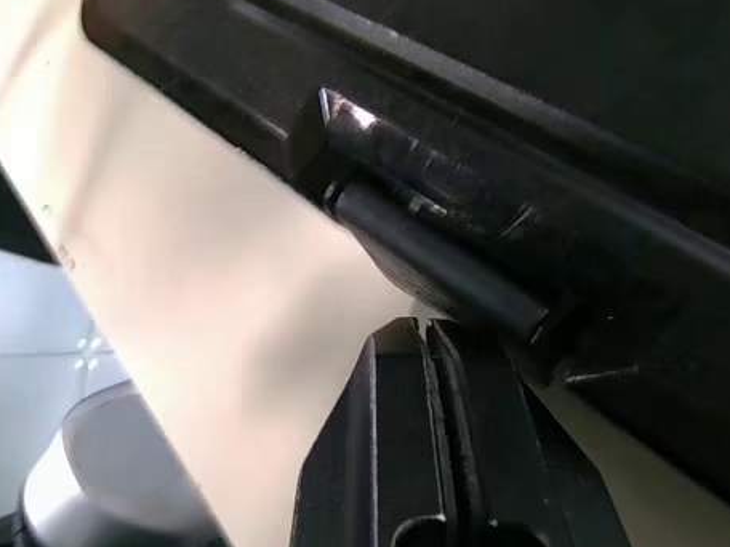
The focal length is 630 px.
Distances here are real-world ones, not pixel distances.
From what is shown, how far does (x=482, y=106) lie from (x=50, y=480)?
26.4 cm

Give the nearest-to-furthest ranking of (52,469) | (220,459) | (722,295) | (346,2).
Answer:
1. (722,295)
2. (346,2)
3. (220,459)
4. (52,469)

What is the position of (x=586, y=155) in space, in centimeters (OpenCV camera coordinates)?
(2.4, -1.3, 7.1)

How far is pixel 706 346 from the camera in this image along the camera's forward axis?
0.066 metres

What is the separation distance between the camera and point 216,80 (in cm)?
11.0

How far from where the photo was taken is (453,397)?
0.225ft

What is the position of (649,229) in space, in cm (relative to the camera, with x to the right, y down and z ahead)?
(3.0, -0.5, 6.8)

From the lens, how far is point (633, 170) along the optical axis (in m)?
0.069

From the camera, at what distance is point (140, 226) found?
142 mm

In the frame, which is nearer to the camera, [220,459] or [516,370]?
[516,370]

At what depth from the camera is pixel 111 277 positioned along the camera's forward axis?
146 millimetres

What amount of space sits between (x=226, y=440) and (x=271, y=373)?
16mm

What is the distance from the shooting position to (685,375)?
2.64 inches

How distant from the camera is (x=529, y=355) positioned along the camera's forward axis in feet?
0.239

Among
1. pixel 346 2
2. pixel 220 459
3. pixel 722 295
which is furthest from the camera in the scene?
pixel 220 459

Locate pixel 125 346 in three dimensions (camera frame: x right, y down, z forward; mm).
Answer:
(-54, 16, 139)

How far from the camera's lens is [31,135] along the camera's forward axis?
17.7cm

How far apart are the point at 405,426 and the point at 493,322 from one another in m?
0.017

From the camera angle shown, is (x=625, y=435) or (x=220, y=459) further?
(x=220, y=459)

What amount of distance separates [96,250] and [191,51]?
0.197 ft

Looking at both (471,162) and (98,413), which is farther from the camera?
(98,413)

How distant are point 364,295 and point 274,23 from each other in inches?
1.79

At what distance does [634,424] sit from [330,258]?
58mm
